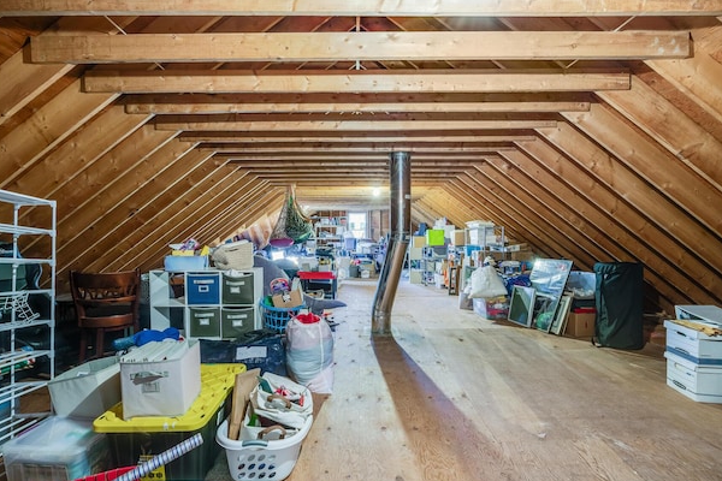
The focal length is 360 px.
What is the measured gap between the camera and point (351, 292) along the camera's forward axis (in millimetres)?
7335

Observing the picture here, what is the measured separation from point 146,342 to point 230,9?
1960mm

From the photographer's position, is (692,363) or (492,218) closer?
(692,363)

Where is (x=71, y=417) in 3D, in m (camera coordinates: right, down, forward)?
(-1.41, 0.86, 1.78)

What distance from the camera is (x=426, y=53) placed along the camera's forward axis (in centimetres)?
187

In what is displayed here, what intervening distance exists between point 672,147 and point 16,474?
152 inches

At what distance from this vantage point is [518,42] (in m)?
1.84

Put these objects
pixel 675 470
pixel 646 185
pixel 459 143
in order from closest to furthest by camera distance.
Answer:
pixel 675 470 → pixel 646 185 → pixel 459 143

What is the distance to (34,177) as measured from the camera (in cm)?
261

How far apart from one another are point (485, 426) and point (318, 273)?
348 centimetres

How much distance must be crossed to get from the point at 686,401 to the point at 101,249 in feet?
18.6

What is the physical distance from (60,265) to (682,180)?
5.64 meters

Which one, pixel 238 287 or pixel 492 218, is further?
pixel 492 218

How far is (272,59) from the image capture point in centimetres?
190

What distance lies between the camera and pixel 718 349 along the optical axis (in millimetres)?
2499

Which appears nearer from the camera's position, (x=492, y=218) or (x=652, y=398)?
(x=652, y=398)

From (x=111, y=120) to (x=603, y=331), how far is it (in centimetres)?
494

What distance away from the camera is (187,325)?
11.2 feet

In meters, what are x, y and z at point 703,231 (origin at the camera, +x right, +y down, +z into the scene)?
(2.80, -0.08, 2.87)

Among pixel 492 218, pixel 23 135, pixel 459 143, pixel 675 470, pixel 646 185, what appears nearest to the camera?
pixel 675 470

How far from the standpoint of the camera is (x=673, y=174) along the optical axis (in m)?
2.53

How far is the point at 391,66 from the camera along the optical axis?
287 centimetres

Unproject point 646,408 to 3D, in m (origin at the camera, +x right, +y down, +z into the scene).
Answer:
(1.97, 1.15, 2.44)
